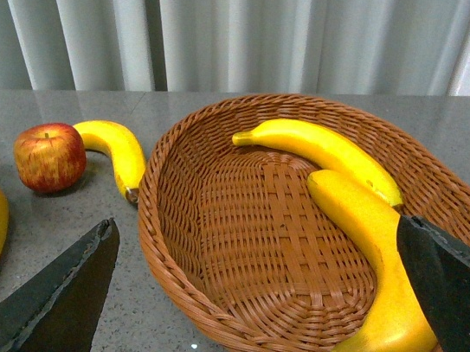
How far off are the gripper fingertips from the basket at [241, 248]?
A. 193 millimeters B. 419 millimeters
A. 193 millimeters
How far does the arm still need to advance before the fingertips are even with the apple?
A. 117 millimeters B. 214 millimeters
B. 214 millimeters
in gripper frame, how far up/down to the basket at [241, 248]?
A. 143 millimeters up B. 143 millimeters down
B. 143 millimeters down
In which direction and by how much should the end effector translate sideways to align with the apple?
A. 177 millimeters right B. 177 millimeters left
B. 177 millimeters left
